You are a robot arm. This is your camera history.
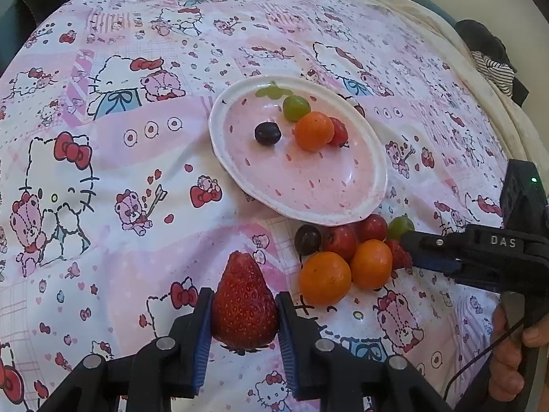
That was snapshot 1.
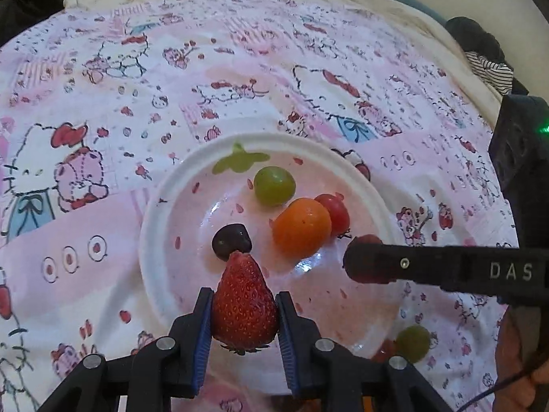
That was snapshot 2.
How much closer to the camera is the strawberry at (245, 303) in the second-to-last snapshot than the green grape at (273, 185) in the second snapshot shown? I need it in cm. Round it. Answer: 8
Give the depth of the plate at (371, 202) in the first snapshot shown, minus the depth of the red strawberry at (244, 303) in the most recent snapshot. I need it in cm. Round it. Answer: 12
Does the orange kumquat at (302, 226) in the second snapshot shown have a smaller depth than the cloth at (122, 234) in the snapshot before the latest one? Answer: yes
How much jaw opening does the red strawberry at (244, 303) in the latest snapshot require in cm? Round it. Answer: 3
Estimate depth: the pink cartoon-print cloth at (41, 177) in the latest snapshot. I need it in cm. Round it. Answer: 15
